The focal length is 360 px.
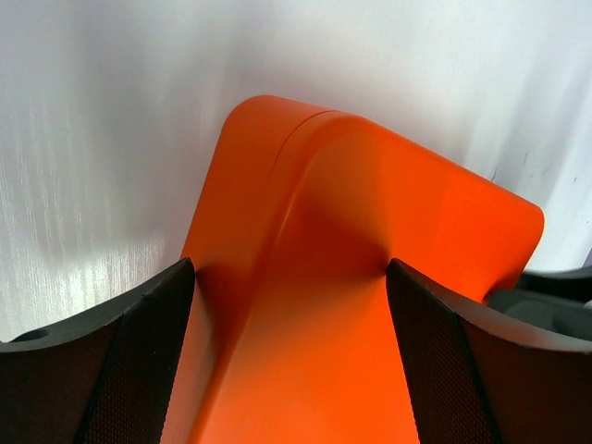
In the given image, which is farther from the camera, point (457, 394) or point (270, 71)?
point (270, 71)

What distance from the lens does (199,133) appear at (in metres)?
0.151

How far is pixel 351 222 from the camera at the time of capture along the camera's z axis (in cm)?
12.2

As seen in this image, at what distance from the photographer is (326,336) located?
13.8 centimetres

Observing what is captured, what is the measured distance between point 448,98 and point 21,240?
228 mm

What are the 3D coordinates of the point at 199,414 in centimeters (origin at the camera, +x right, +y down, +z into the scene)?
(-3.3, 6.5, 12.2)

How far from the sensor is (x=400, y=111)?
0.204m

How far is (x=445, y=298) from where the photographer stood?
10.2 cm

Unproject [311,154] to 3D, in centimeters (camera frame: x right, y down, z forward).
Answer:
(0.4, -2.0, 10.5)

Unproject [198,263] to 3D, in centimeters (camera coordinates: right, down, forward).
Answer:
(-3.9, 1.6, 14.6)

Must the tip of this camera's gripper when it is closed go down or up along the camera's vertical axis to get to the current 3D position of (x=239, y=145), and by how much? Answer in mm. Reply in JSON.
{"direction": "up", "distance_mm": 48}

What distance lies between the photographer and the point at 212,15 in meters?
0.136

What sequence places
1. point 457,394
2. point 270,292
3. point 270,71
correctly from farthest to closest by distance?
point 270,71, point 270,292, point 457,394

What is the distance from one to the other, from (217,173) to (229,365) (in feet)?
0.243

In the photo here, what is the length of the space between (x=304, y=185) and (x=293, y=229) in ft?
0.046

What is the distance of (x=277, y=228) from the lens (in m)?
0.108

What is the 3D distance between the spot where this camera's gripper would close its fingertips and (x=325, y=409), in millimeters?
64

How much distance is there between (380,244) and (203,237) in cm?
7.0

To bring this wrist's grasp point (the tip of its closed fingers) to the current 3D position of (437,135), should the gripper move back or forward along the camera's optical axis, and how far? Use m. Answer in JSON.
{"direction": "forward", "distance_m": 0.079}

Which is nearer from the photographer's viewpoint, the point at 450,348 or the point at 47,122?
the point at 450,348

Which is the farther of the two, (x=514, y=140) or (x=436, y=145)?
(x=514, y=140)

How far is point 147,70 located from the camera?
132 millimetres

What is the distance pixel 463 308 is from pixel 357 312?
0.054 metres

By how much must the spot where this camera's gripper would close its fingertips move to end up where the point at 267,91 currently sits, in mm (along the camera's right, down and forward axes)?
(-9, -77, 10)

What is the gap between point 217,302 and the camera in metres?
0.126

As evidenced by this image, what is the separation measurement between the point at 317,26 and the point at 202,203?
93mm

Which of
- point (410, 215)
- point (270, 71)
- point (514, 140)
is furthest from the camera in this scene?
point (514, 140)
